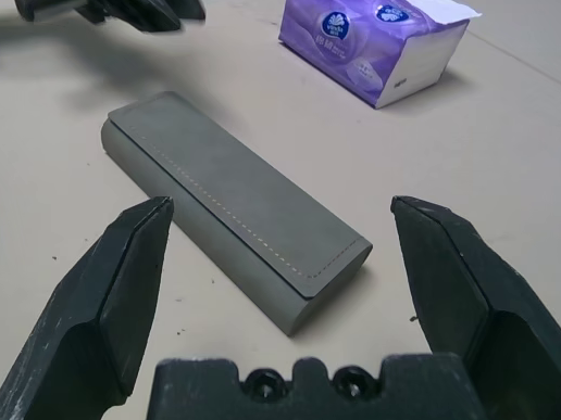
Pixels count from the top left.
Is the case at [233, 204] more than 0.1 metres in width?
no

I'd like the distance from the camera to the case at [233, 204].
~8.0 inches

